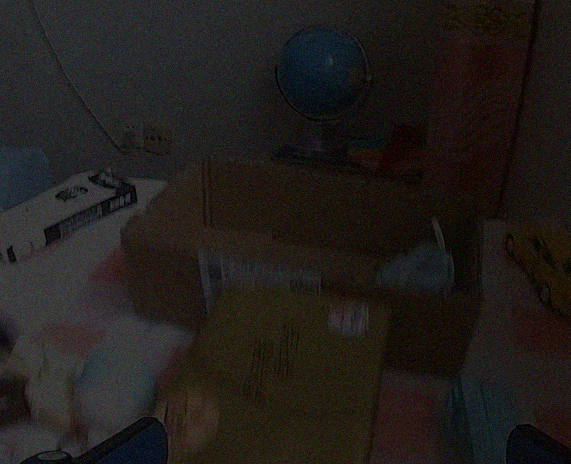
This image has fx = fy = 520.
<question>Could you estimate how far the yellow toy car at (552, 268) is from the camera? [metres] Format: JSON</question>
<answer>{"estimate_m": 0.377}</answer>
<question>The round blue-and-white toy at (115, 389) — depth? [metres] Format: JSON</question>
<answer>{"estimate_m": 0.251}</answer>
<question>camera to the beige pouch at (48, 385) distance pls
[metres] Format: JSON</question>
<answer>{"estimate_m": 0.270}</answer>
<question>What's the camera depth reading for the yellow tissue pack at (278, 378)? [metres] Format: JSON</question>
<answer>{"estimate_m": 0.228}</answer>
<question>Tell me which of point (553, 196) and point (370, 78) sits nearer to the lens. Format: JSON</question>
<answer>{"estimate": "point (553, 196)"}</answer>
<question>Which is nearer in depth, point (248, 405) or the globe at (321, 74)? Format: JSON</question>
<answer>{"estimate": "point (248, 405)"}</answer>
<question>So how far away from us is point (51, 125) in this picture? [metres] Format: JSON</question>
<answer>{"estimate_m": 1.521}</answer>
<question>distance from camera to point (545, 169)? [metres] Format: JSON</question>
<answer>{"estimate_m": 0.635}</answer>
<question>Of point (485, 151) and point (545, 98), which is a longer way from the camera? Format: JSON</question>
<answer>{"estimate": "point (485, 151)"}</answer>
